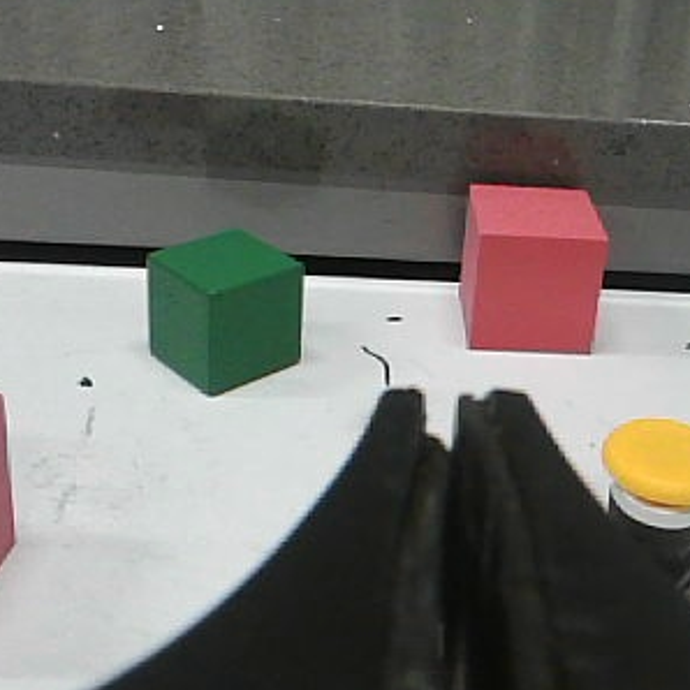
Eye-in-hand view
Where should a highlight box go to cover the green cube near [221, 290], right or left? left
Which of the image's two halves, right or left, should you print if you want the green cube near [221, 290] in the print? left
